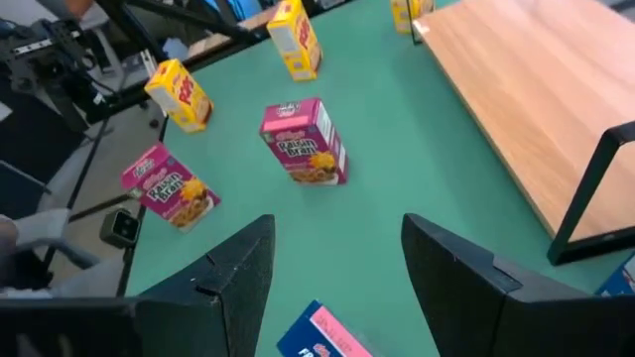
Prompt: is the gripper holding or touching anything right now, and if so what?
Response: nothing, jaws are open and empty

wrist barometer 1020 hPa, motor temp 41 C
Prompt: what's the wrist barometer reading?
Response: 1020 hPa

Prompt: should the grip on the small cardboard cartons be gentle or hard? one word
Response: gentle

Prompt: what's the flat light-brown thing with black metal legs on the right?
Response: a wooden shelf or riser

Prompt: How far are the gripper fingertips from the pink box located at (x=306, y=141) (millimeters)? A rough figure will do. Say it as you would aloud.
Response: two hundred sixty-five millimetres

